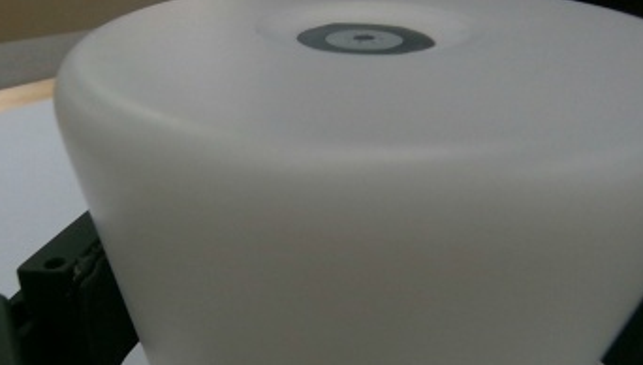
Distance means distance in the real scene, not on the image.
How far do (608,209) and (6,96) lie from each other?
452 mm

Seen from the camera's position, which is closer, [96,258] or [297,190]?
[297,190]

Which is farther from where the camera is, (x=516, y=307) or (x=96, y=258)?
(x=96, y=258)

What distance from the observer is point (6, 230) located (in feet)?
0.716

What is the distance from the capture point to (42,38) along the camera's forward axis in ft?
4.345

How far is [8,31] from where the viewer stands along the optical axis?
4.070 ft

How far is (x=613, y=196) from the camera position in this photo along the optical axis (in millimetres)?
46

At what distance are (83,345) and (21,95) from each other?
38.8 cm

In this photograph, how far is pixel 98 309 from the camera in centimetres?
7.1

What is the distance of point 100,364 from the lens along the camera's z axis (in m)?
0.074

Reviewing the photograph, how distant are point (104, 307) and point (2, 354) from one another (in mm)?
19

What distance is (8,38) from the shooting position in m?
1.252

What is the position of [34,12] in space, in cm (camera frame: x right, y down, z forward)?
(-92.2, -54.8, 127.0)

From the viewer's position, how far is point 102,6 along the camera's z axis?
4.635 ft

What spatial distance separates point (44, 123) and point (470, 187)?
0.354 m

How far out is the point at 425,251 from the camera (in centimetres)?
4.7

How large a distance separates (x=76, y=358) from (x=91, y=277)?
16 mm

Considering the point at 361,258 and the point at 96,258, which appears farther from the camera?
the point at 96,258

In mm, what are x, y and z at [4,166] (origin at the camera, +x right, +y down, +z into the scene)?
(-213, -11, 262)

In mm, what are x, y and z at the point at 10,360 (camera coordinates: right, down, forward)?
(-43, 25, 53)

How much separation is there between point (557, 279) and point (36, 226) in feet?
0.849
